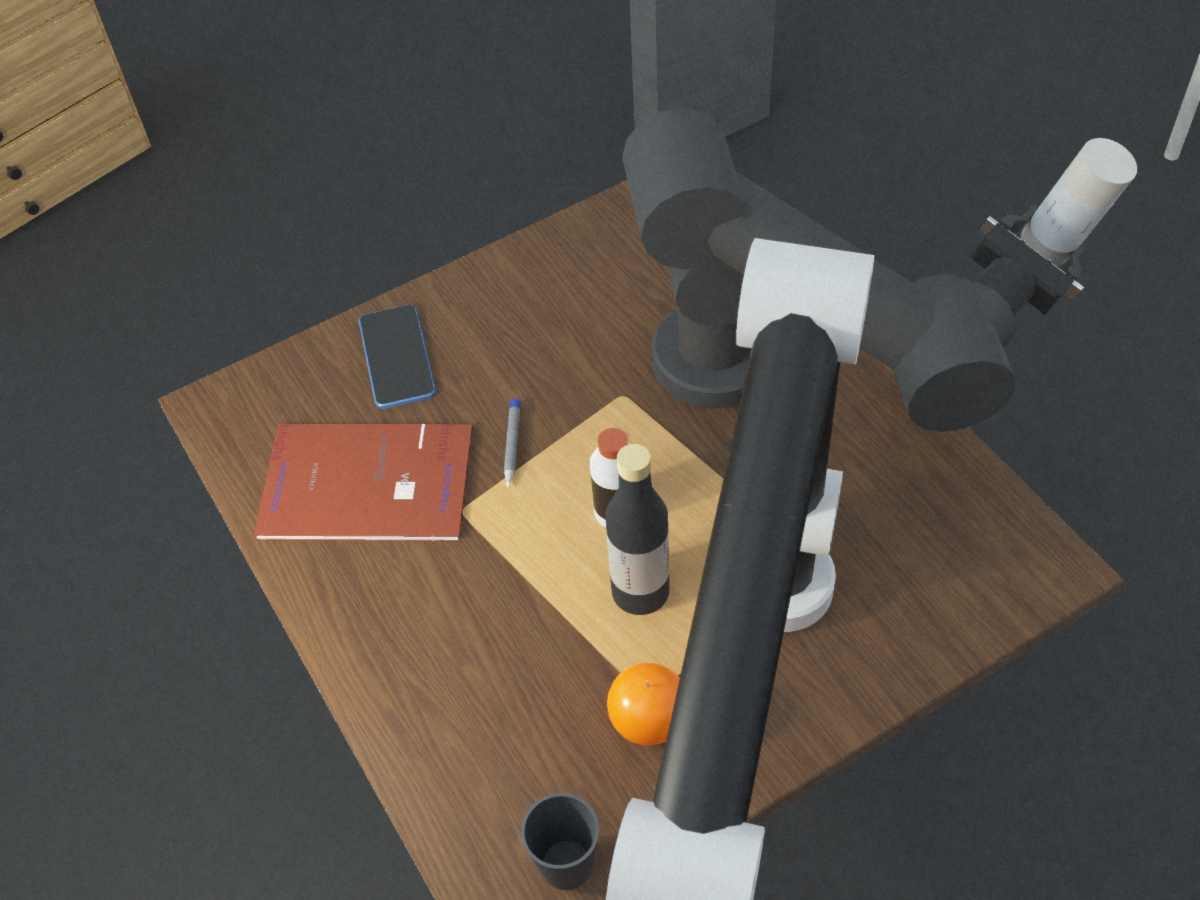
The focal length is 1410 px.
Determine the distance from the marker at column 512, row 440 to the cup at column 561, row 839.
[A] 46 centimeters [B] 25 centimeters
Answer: A
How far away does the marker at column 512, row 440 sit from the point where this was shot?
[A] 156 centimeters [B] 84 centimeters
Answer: A
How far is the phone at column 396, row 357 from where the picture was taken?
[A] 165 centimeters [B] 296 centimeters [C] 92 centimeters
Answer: A
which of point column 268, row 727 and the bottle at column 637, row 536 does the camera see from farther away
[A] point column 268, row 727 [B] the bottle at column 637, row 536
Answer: A
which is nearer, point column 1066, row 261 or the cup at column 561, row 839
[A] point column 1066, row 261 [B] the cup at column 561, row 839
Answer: B
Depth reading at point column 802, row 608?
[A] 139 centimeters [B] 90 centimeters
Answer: A
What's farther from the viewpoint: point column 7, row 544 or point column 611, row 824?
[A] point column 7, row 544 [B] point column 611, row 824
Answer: A
